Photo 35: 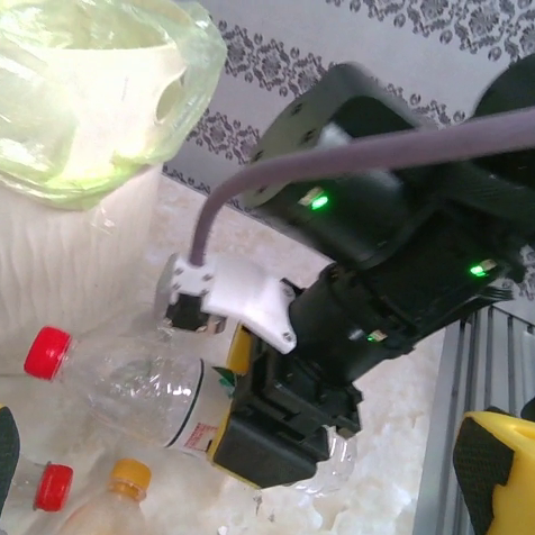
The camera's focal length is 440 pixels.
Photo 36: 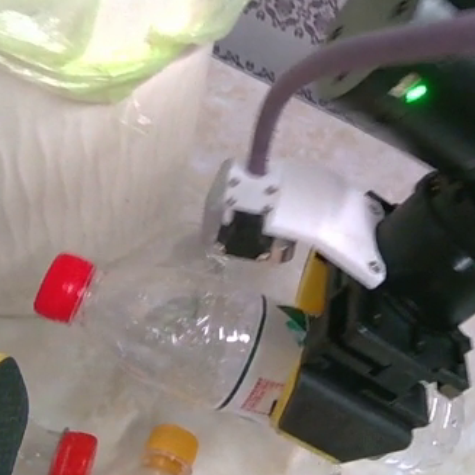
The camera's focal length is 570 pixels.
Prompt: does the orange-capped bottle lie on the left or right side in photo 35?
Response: left

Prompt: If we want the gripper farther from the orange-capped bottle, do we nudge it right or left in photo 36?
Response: right

